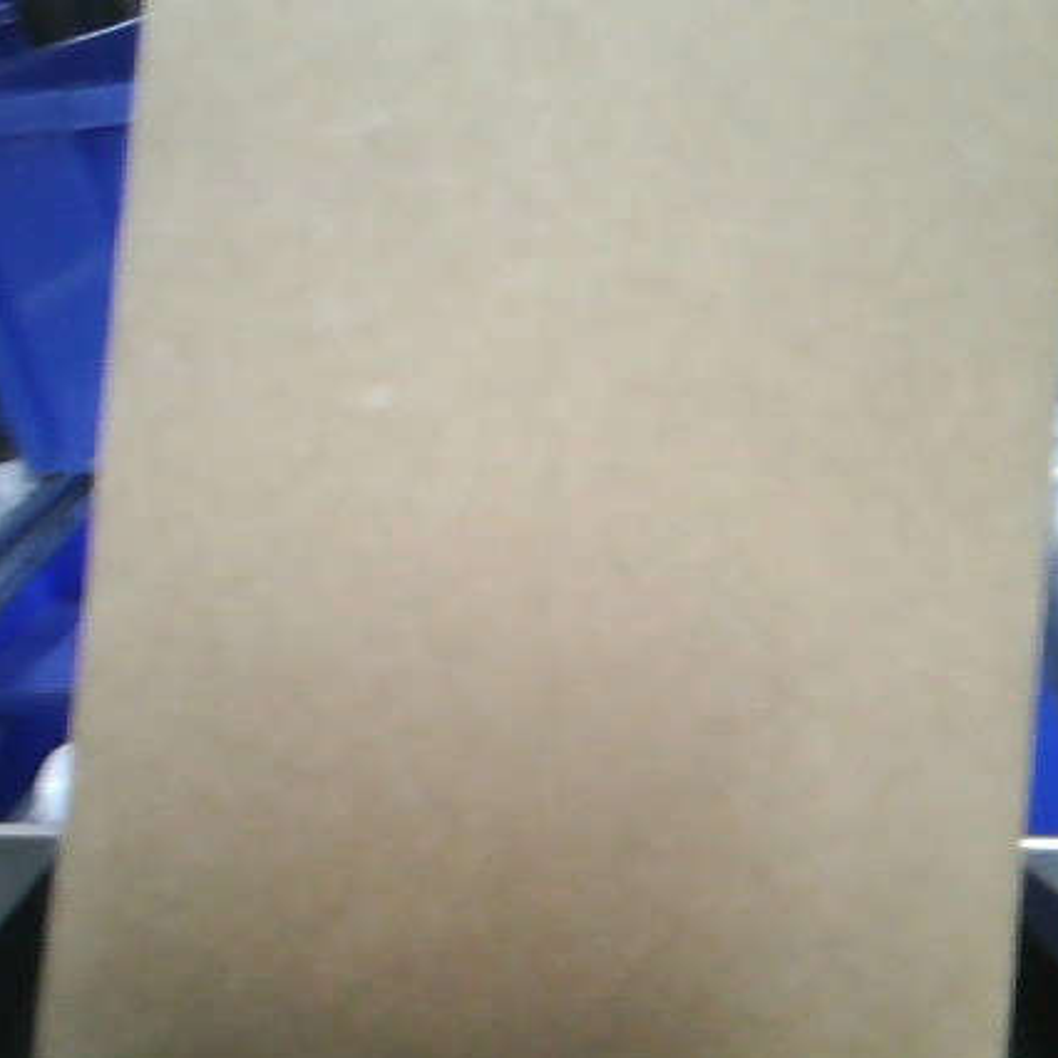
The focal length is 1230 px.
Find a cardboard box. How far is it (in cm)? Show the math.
Pixel: (567, 624)
Opposite edges: (89, 556), (1040, 636)
Size in pixels = sqrt((1040 - 89)^2 + (636 - 556)^2) = 954 px
Physical size ≈ 6.1 cm
Distance from the camera = focal length * physical size / size in pixels = 1230 * 6.1 / 954 = 7.9 cm
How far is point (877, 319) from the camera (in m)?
0.078
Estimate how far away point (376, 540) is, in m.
0.079
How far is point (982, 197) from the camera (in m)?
0.079
